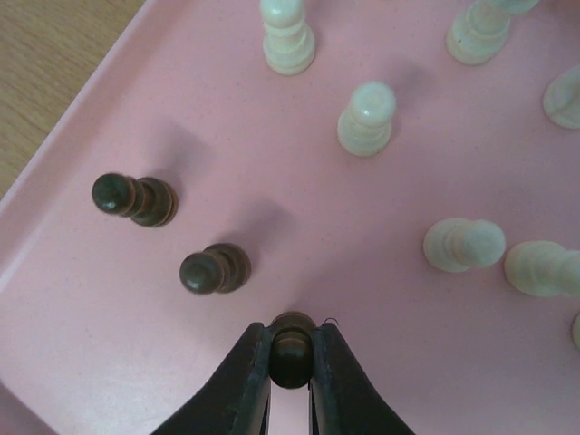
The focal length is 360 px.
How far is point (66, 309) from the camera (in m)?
0.117
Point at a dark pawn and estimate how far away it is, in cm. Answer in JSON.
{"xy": [146, 199], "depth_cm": 10.1}
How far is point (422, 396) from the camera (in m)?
0.104
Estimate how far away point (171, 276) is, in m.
0.114
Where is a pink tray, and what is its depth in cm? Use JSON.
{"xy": [110, 344], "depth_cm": 11.4}
